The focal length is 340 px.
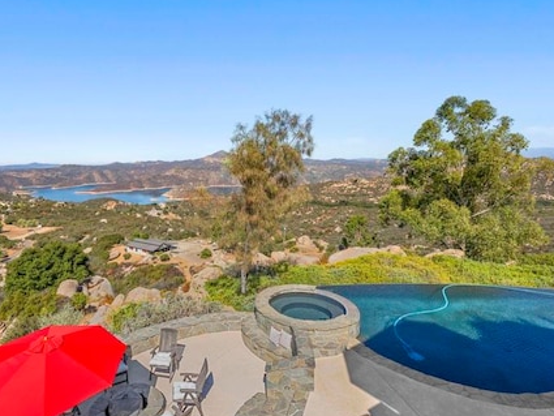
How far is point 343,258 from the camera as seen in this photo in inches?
741

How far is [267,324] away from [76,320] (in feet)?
21.6

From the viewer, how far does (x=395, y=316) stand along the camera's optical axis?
11.3 meters

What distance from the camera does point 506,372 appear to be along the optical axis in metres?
8.75

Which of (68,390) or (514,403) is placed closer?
(68,390)

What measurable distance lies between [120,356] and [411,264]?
1391 centimetres

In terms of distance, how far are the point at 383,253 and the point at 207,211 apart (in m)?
9.28

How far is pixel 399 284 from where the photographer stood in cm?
1439

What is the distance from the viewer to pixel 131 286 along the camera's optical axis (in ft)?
73.7

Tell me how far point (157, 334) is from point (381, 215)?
15218 millimetres

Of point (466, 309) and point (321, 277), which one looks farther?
point (321, 277)

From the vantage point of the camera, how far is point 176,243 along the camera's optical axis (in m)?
40.8

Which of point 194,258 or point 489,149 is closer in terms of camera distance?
point 489,149

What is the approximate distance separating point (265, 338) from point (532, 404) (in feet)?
15.7

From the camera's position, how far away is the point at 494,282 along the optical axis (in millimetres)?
15933

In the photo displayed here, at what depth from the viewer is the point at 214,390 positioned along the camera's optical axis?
6.65 meters

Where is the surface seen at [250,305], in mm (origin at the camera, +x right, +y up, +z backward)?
(-1018, -3393, -12127)

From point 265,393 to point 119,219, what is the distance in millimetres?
56501

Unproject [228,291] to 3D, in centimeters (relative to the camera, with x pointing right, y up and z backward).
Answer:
(-205, -335, -1383)

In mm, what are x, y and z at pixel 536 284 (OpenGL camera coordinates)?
(10426, -3115, -16353)

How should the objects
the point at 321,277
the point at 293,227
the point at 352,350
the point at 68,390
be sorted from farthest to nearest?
the point at 293,227 > the point at 321,277 > the point at 352,350 > the point at 68,390

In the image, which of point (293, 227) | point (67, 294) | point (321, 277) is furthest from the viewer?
point (293, 227)

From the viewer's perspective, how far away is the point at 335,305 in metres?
10.1
